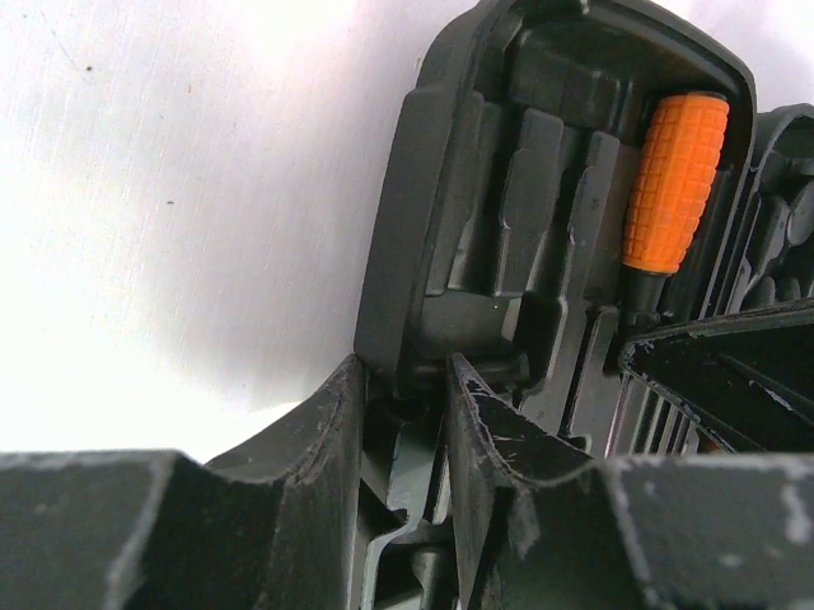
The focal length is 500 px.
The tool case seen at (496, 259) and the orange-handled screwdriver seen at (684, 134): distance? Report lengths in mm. 82
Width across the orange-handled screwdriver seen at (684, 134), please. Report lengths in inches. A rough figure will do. 1
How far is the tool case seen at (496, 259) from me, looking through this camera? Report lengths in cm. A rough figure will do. 14
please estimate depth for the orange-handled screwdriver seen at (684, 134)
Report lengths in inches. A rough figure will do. 6
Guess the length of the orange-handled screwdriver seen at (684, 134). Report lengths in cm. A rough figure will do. 8
